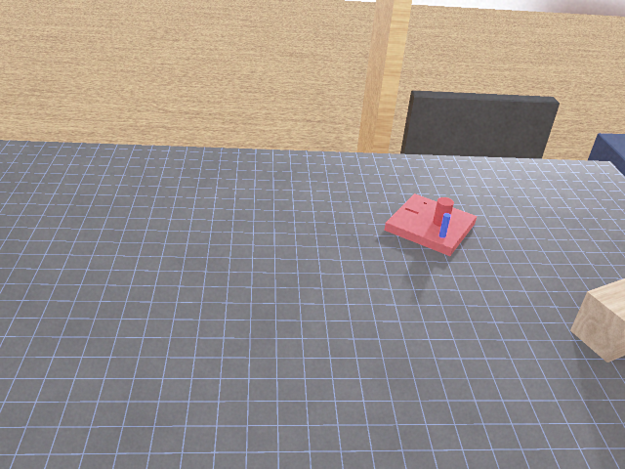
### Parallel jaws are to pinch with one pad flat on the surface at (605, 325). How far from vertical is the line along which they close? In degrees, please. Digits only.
90

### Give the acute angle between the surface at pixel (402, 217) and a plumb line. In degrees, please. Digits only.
90

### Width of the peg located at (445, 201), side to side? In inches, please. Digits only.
0.7

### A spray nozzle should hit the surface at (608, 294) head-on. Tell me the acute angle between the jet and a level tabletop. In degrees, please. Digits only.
90

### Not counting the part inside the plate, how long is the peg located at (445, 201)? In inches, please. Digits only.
1.1

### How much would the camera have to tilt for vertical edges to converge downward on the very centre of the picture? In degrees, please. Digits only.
55

